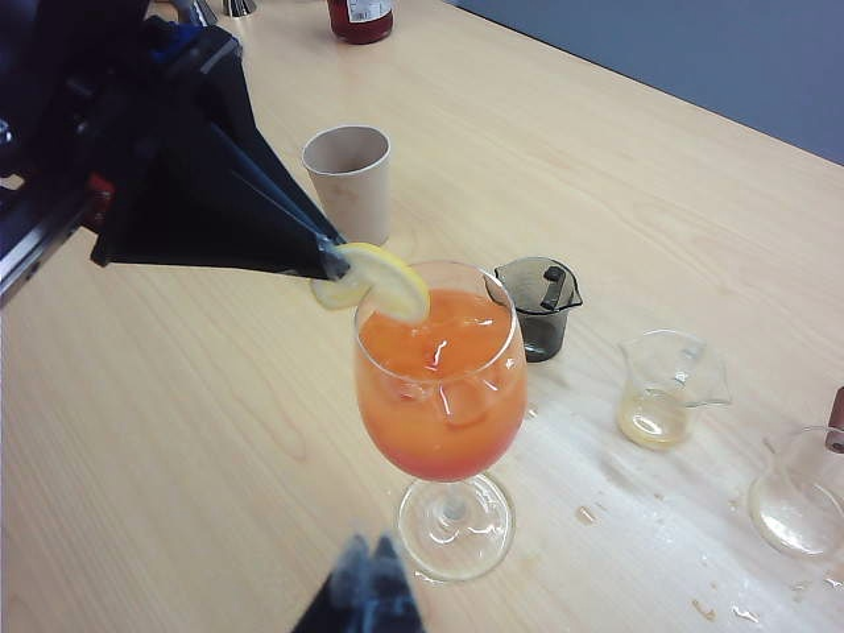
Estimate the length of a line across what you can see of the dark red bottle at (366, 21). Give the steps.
True size ≈ 8.4 cm
Edges: (331, 21), (392, 21)
Size in the image = 392 − 331 = 61 px
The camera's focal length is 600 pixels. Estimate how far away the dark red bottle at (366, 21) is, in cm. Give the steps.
Distance = focal length × true size / size in the image = 600 × 8.4 / 61 = 82.6 cm
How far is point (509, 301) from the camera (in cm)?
24.7
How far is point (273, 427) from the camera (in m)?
0.441
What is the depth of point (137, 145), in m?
0.173
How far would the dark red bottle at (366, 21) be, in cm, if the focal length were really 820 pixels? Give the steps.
Distance = focal length × true size / size in the image = 820 × 8.4 / 61 = 112.9 cm
